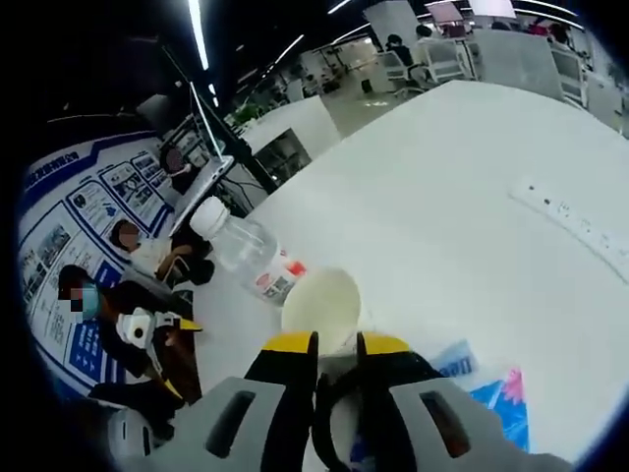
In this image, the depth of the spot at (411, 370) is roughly 0.065 meters.
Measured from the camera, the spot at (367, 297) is 0.241 meters away.
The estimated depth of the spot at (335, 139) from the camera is 1.893 meters.
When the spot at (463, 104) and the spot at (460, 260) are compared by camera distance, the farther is the spot at (463, 104).
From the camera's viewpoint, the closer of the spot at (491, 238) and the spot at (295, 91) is the spot at (491, 238).
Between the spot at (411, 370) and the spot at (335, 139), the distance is 2.116 meters.
